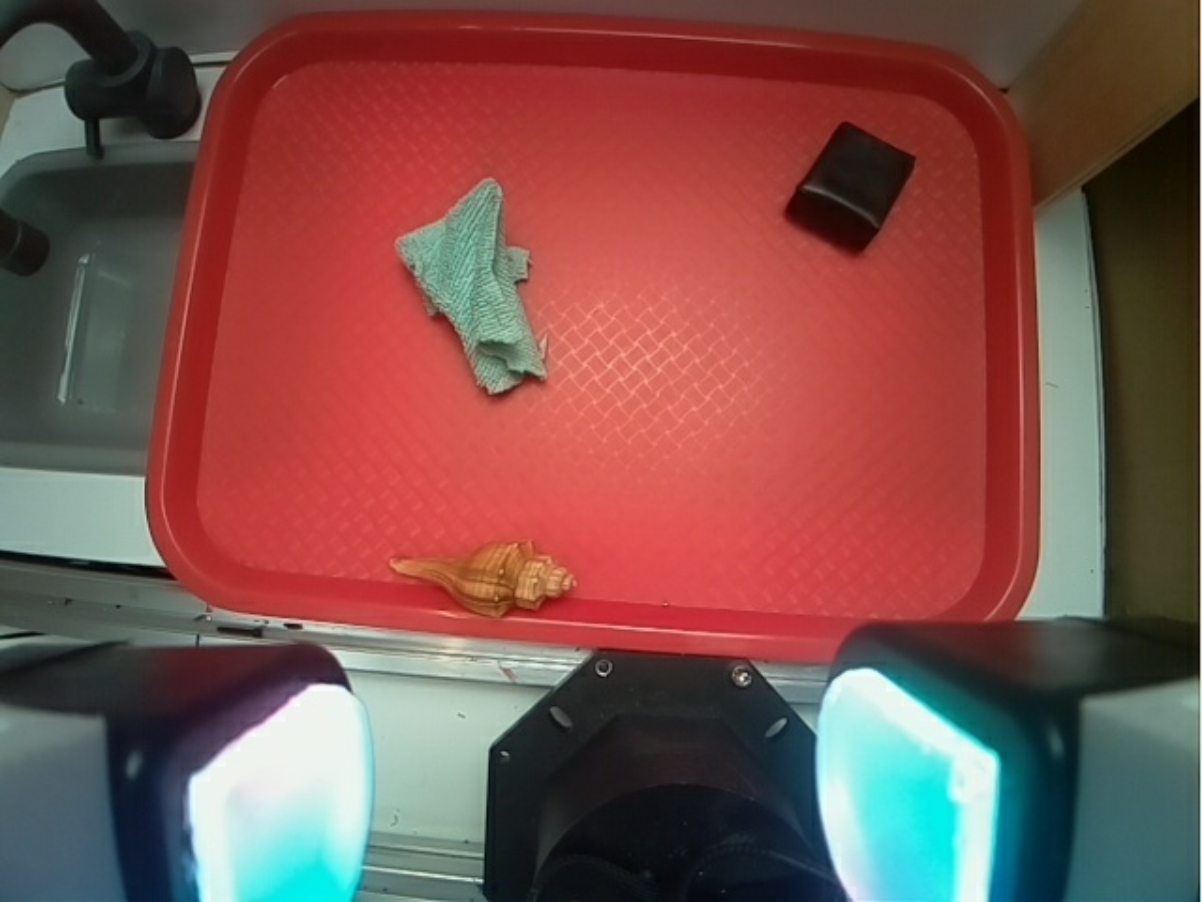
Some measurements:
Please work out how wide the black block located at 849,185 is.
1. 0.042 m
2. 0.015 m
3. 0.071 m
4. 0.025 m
1
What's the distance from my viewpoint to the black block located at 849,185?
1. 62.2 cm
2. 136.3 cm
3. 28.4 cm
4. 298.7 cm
3
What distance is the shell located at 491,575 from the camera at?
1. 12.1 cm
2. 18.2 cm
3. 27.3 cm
3
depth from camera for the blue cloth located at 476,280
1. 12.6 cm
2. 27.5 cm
2
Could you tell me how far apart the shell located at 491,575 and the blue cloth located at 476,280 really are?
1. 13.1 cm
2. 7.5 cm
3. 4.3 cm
1
